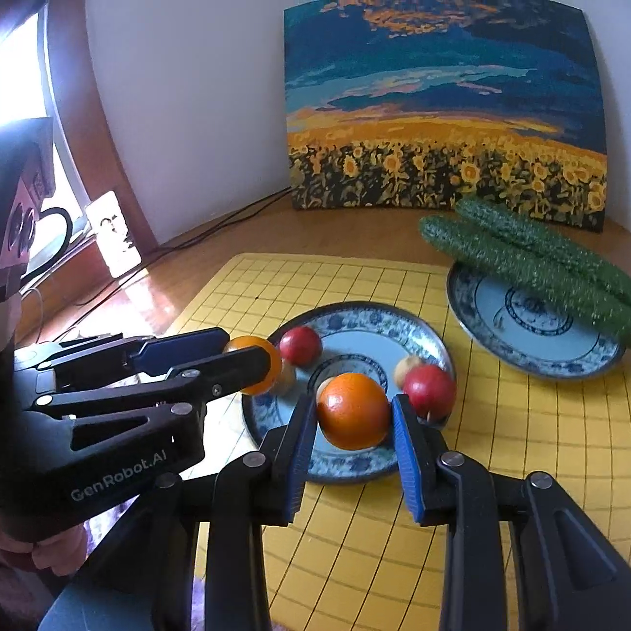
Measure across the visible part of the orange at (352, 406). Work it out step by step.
Actual size ≈ 3.2 cm
Edge pixels: (348, 372), (358, 449)
Size in pixels = √((358 - 348)² + (449 - 372)²) = 78 px
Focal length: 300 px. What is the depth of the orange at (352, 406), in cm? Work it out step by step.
Depth = focal length × actual size / size in pixels = 300 × 3.2 / 78 = 12.3 cm
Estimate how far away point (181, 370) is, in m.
0.104
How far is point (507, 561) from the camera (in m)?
0.110
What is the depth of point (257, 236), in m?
0.412
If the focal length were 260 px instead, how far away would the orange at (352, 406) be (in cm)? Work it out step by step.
Depth = focal length × actual size / size in pixels = 260 × 3.2 / 78 = 10.7 cm
